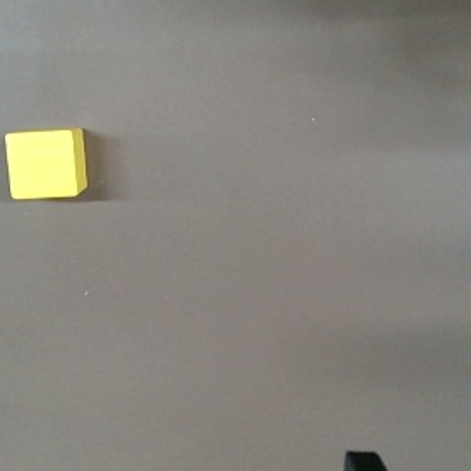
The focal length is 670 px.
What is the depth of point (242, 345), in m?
0.555
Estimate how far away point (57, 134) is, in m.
0.482
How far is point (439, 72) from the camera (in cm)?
51.0
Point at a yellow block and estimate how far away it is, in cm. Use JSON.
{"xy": [45, 156], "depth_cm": 48.4}
